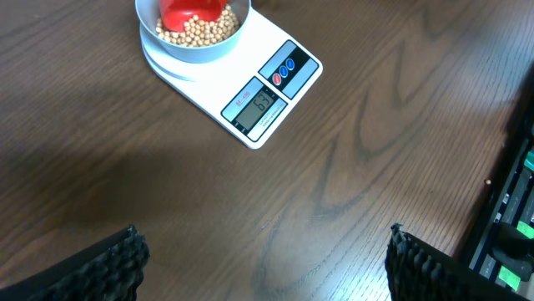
The lateral and vertical move bringing the gripper in line with the bowl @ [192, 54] is 80 mm left and 37 mm up.
Moving straight along its axis, the tool tip reaches the level of the white scale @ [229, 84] after 261 mm.
The forward offset of the bowl from the gripper's fingertips along the tool axis is 229 mm.
Relative to the gripper, the white scale is on the left.
